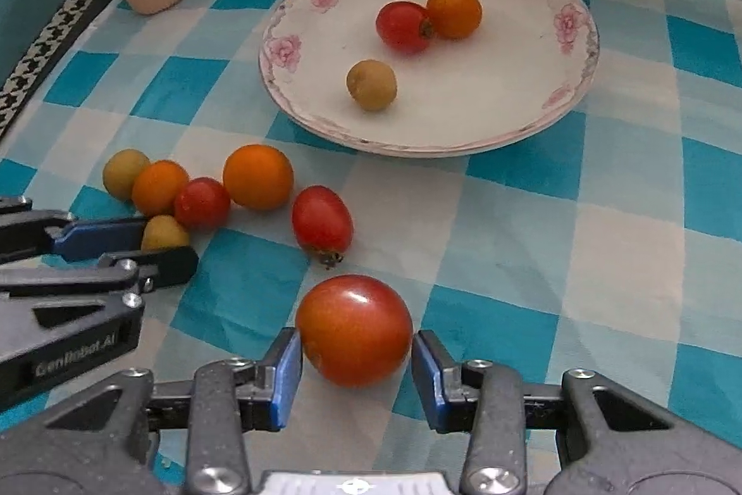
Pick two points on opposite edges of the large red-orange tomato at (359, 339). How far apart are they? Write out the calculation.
True span ≈ 3.5 cm
Opposite edges: (338, 276), (374, 383)
Apparent span = sqrt((374 - 338)^2 + (383 - 276)^2) = 113 px
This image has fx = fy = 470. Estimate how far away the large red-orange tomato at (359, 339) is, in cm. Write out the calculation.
Distance = focal length * true span / apparent span = 470 * 3.5 / 113 = 14.6 cm
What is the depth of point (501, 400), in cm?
8.1
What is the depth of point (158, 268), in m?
0.187
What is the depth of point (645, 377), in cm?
15.9
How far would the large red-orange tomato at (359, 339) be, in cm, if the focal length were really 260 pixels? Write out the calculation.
Distance = focal length * true span / apparent span = 260 * 3.5 / 113 = 8.1 cm
